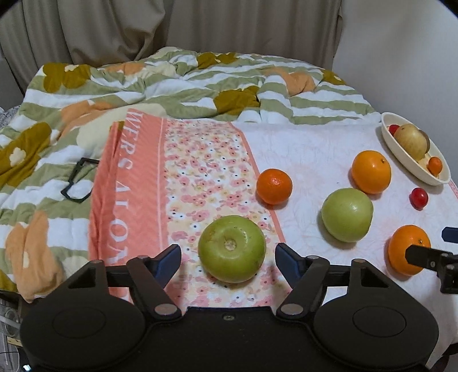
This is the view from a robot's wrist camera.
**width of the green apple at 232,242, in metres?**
Around 0.049 m.

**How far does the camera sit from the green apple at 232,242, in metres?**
Around 0.147 m.

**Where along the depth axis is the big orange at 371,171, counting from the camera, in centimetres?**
Around 21.5 cm.

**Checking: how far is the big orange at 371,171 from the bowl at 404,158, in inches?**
Around 5.4 in.

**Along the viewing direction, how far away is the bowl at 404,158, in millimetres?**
Around 264 mm.

